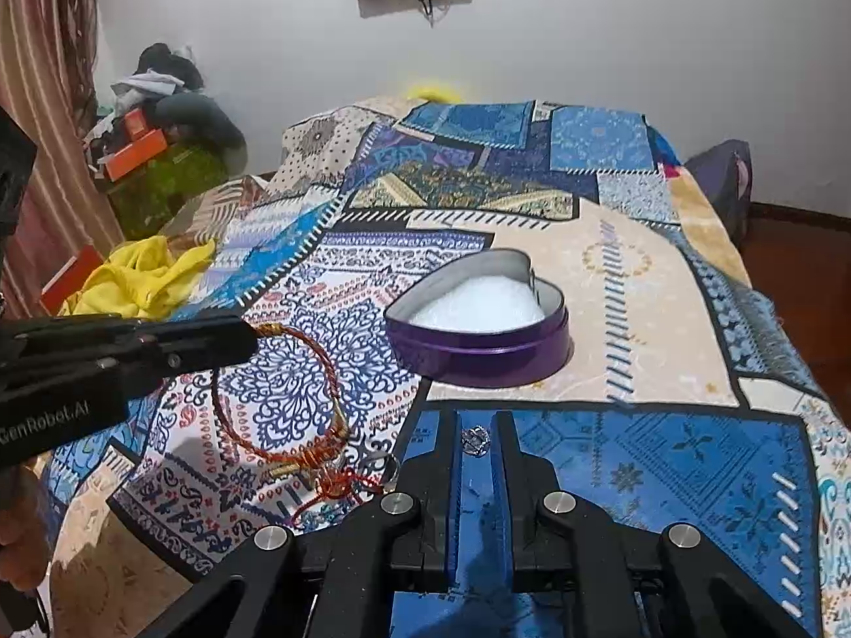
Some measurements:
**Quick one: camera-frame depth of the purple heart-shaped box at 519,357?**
19.8 cm

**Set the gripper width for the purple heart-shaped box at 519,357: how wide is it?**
9.9 cm

